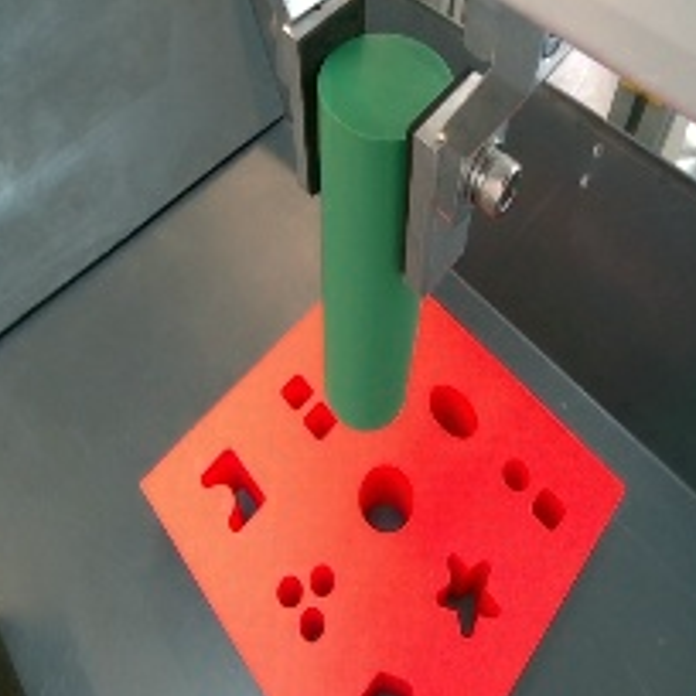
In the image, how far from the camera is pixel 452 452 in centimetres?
36.2

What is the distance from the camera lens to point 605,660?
35.0 centimetres

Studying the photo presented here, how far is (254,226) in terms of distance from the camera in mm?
527

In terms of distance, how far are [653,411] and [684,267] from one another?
91 millimetres

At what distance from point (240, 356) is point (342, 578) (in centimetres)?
19.0

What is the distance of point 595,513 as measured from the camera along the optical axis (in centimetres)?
34.2

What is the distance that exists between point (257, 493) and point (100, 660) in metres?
0.132

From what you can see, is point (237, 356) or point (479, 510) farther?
point (237, 356)

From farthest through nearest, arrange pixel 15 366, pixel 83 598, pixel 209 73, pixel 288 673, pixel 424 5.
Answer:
pixel 209 73 → pixel 15 366 → pixel 424 5 → pixel 83 598 → pixel 288 673

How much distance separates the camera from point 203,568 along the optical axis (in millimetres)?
330

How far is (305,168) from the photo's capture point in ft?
0.473

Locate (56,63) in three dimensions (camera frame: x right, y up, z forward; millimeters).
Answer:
(-276, 202, 492)

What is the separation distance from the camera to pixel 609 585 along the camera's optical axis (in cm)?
37.1

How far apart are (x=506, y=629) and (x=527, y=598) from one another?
0.76 inches

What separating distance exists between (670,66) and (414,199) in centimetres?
5.8

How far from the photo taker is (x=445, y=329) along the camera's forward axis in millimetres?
405

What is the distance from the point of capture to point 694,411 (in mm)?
378

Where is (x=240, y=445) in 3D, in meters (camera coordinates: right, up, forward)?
(-0.074, -0.050, 0.366)

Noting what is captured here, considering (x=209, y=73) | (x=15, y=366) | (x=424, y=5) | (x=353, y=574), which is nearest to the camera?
(x=353, y=574)

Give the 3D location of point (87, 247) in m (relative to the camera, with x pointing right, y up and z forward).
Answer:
(-0.249, 0.072, 0.502)

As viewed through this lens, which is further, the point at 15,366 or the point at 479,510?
the point at 15,366

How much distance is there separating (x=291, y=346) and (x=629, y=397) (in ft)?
0.859
